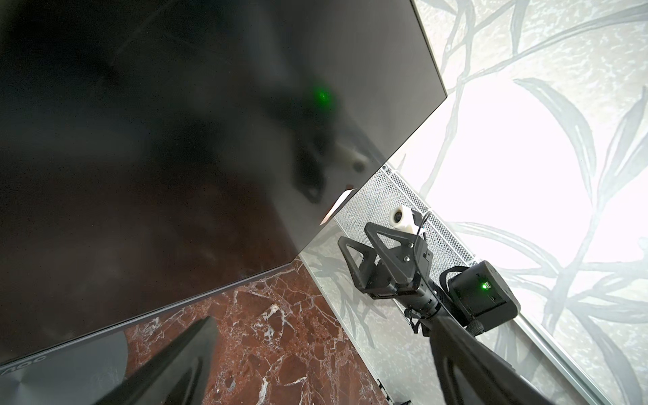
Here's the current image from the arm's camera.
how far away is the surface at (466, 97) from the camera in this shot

21.0 inches

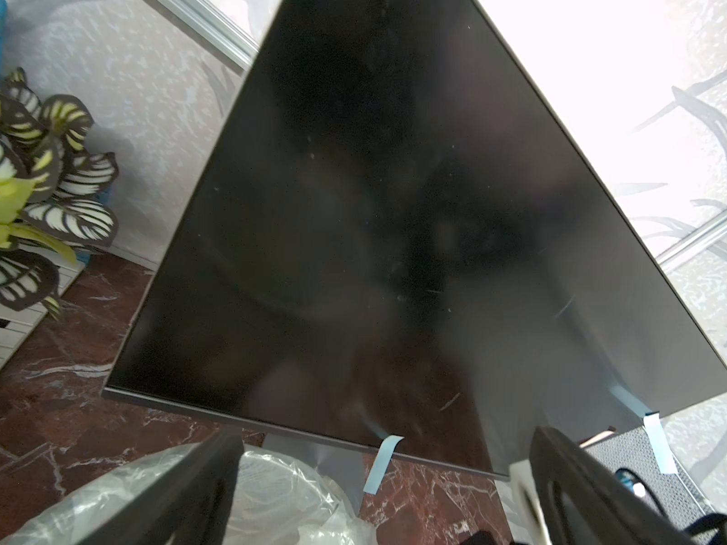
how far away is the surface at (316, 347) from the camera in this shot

10.0 inches

